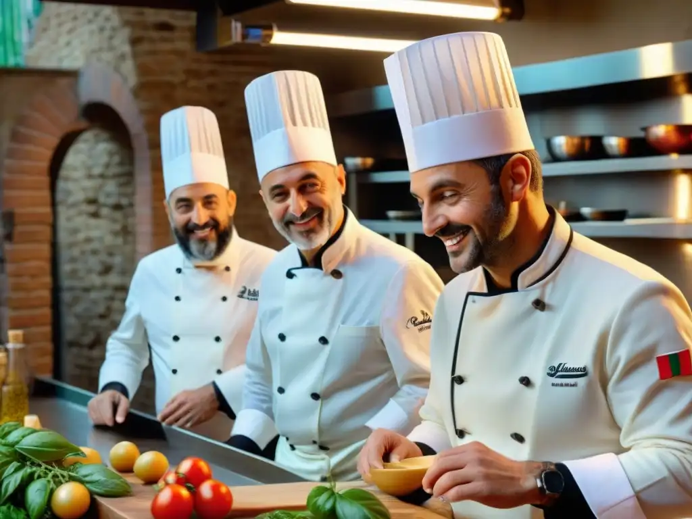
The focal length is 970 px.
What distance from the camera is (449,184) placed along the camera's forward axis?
5.98ft

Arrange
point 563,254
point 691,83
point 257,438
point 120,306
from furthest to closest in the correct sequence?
point 120,306 → point 691,83 → point 257,438 → point 563,254

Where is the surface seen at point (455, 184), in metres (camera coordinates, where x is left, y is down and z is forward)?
(-0.20, -0.14, 1.82)

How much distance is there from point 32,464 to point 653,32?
3.10 meters

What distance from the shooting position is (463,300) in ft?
6.55

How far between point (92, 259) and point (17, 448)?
4911mm

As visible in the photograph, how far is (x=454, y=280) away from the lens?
2064 millimetres

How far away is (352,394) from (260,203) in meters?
3.24

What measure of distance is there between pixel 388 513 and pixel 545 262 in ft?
1.79

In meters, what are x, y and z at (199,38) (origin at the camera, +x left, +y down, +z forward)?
(0.55, -0.83, 3.64)

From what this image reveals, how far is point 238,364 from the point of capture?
3.59m

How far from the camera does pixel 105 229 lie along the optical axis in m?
6.75

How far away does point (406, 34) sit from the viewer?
18.0 feet

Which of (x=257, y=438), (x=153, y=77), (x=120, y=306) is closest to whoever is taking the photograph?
(x=257, y=438)

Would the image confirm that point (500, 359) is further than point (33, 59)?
No

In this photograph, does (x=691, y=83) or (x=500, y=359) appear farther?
(x=691, y=83)

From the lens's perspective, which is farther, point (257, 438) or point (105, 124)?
point (105, 124)

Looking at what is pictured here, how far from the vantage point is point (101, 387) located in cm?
346

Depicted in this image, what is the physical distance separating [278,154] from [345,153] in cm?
282

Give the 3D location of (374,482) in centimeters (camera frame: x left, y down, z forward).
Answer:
(-6, 45, 195)

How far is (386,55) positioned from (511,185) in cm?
392

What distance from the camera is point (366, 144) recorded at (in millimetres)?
5668

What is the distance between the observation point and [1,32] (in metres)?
7.77
